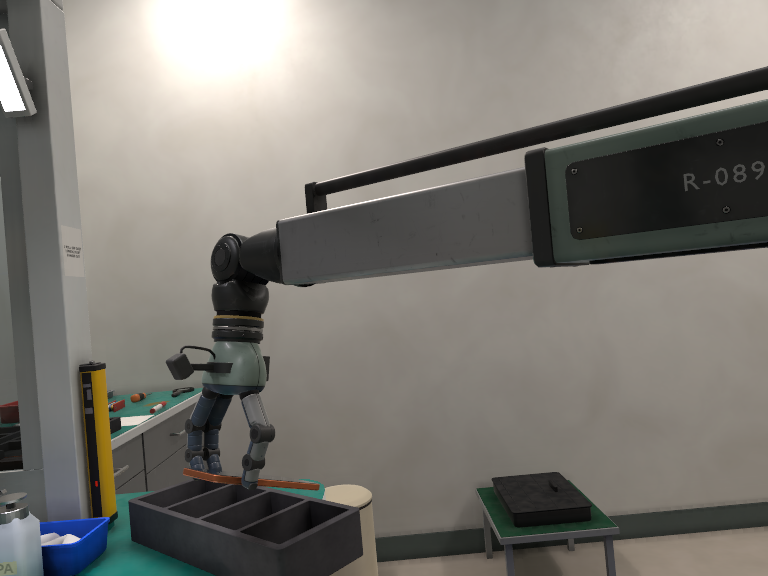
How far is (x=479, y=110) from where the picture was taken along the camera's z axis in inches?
97.48

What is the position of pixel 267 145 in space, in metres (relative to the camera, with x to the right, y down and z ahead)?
(-0.498, -0.610, 2.466)

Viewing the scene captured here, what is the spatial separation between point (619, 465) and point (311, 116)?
1988 millimetres

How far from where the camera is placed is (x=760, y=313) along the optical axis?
2.472 meters

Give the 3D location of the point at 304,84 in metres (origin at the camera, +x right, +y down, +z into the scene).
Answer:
(-0.341, -0.873, 2.472)

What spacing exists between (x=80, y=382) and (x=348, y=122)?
1.803m

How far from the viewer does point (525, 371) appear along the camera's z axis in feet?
8.069

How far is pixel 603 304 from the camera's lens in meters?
2.467

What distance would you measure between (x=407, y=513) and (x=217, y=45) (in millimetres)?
2156

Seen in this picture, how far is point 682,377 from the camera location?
97.03 inches

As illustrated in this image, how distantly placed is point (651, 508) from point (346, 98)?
2.181 meters

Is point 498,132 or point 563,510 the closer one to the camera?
point 563,510

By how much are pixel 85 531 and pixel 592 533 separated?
5.347 feet

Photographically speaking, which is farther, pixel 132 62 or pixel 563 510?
pixel 132 62

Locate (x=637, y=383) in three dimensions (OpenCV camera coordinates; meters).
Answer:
(1.083, 0.408, 2.463)

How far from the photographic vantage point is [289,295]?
2.456 meters

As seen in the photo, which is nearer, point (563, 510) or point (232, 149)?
point (563, 510)

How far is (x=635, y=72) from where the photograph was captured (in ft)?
8.151

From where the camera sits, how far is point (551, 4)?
2.486 metres

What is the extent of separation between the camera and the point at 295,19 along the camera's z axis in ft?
8.123

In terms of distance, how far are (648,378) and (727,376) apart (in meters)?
0.339
